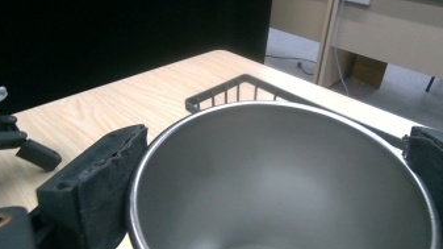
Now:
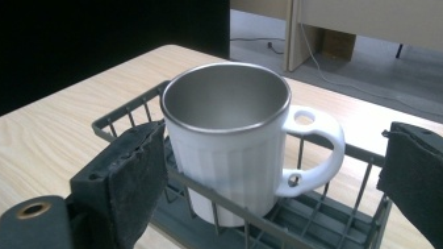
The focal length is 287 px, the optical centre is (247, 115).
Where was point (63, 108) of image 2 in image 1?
[127, 94]
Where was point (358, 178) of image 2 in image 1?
hidden
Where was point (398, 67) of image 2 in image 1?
[428, 101]
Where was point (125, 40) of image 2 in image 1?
[169, 43]
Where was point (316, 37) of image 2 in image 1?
[346, 62]
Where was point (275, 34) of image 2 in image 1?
[306, 55]
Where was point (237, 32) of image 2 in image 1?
[269, 49]
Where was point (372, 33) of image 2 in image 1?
[406, 63]
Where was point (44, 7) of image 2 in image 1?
[105, 5]
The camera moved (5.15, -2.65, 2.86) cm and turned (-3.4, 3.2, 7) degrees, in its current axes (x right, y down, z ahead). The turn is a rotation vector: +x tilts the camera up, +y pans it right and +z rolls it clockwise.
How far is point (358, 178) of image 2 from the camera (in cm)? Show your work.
Same point in image 1: hidden, so can't triangulate
Estimated depth ≈ 31.9 cm
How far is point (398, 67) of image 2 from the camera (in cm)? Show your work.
Same point in image 1: (428, 101)
Lens distortion: small
Without the rotation = (428, 101) rotated by (3.4, -3.2, -7) degrees = (404, 64)
Shift in x = 404 - 398 = 6 px, too small to triangulate
Estimated depth ≈ 190.2 cm
